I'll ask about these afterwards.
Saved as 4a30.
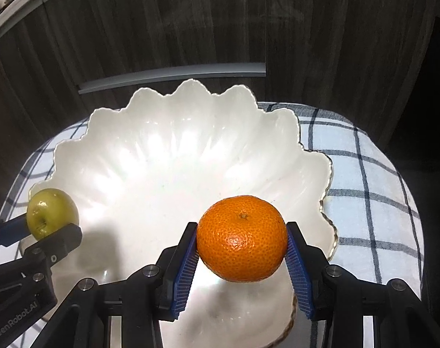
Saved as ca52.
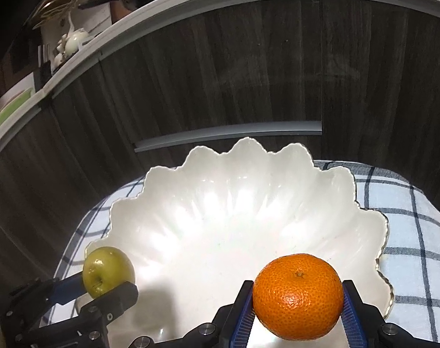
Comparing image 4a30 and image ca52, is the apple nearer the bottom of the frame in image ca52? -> Yes.
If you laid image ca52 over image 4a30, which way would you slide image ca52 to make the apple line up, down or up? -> Up.
